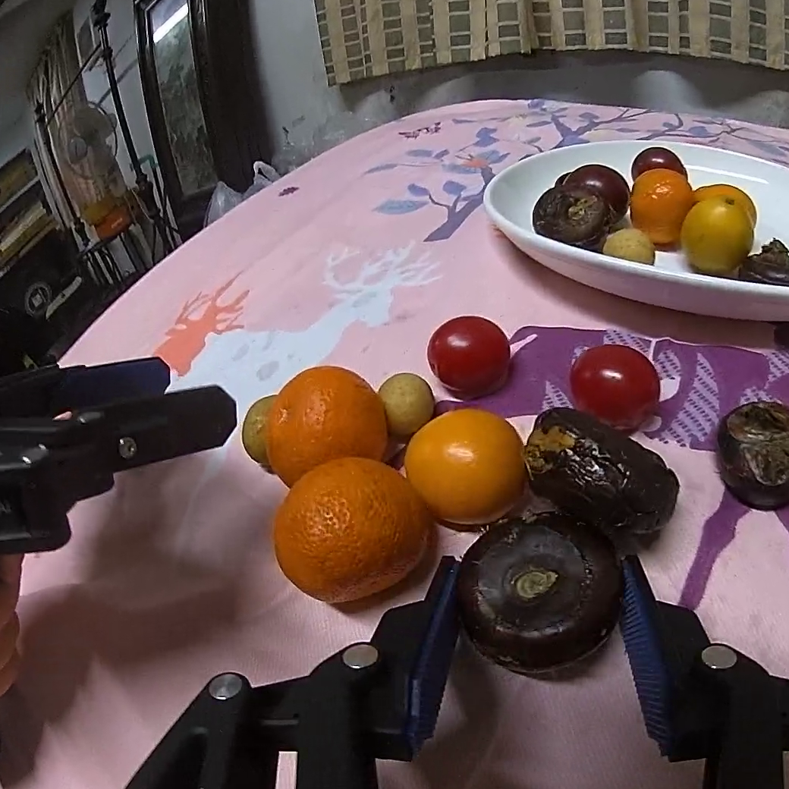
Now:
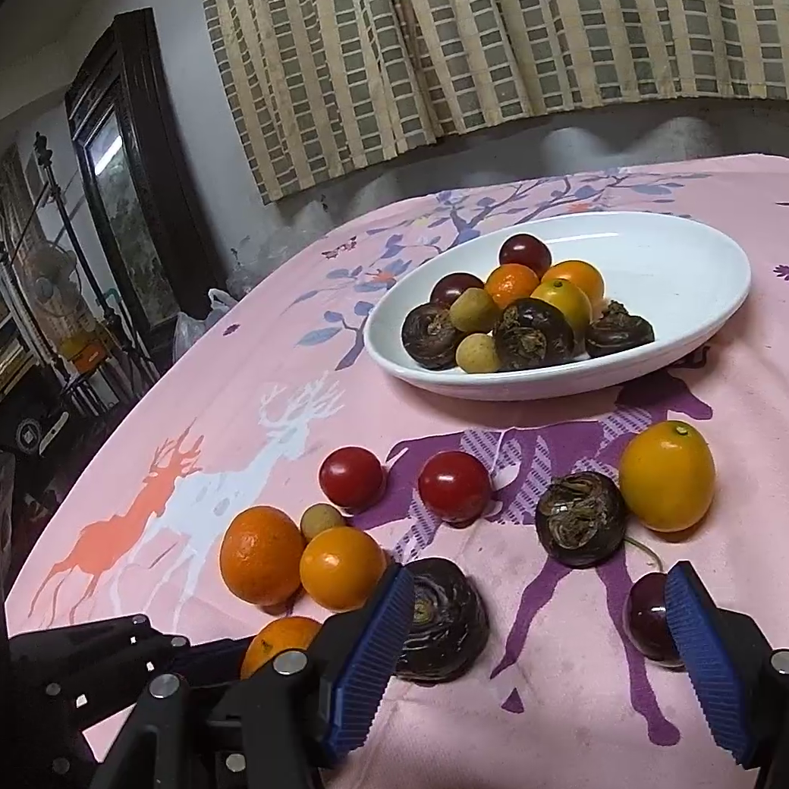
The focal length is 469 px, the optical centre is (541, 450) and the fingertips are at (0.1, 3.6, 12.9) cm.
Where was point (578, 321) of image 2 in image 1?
[745, 246]
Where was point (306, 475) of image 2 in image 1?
[391, 344]
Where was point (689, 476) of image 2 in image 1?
out of view
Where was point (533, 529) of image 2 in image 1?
[706, 456]
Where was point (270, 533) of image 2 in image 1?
[349, 399]
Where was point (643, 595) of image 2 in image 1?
out of view
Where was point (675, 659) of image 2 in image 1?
out of view
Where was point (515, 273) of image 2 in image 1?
[672, 180]
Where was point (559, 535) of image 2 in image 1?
[756, 467]
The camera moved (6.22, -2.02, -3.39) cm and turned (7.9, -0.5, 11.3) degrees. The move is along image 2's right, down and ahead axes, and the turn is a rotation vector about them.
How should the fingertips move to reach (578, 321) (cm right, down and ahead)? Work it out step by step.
Match in image 1: (745, 246)
Lens distortion: too large to triangulate
Depth by eye ≈ 24.1 cm
Right of the camera ≈ 1.9 cm
Down from the camera ≈ -6.9 cm
Offset = (right, down, depth) - fingertips = (1.9, -6.9, 24.1) - (0.1, 3.6, 12.9) = (1.8, -10.5, 11.2) cm
Between the fingers? no
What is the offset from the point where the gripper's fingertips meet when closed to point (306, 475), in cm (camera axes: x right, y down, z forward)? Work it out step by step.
Match in image 1: (391, 344)
Lens distortion: too large to triangulate
Depth by eye ≈ 24.5 cm
Right of the camera ≈ -13.5 cm
Down from the camera ≈ 1.4 cm
Offset = (right, down, depth) - fingertips = (-13.5, 1.4, 24.5) - (0.1, 3.6, 12.9) = (-13.6, -2.2, 11.6) cm
Between the fingers? no
